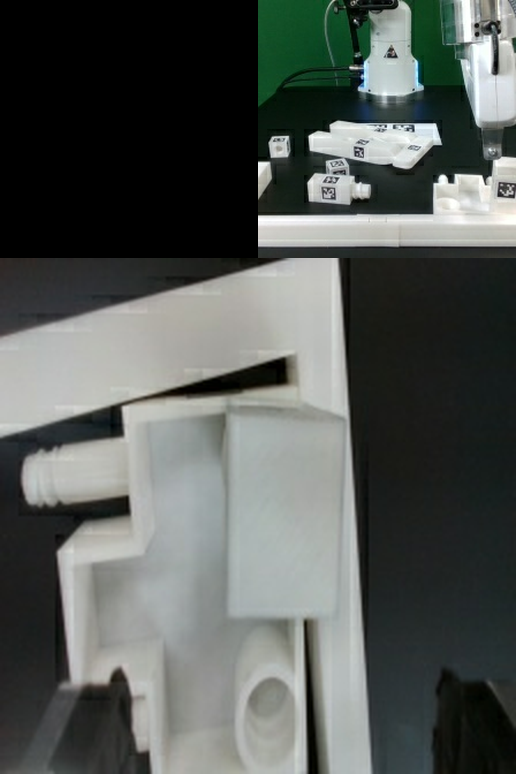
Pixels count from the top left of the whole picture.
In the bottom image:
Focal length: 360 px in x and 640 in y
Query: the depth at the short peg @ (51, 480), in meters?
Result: From where the picture was taken, the short peg @ (51, 480) is about 0.160 meters away.
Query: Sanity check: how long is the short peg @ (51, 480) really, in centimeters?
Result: End to end, the short peg @ (51, 480) spans about 4.6 centimeters.
